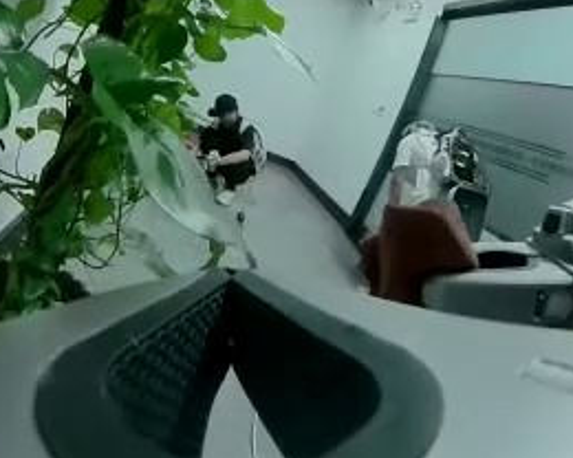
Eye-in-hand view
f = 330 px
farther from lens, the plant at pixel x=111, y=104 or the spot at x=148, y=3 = spot at x=148, y=3
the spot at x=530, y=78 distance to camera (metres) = 2.02
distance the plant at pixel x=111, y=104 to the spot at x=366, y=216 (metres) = 3.42
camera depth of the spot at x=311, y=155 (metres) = 4.72
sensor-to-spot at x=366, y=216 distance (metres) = 3.57
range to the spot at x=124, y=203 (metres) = 0.70
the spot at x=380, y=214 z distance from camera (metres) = 3.41
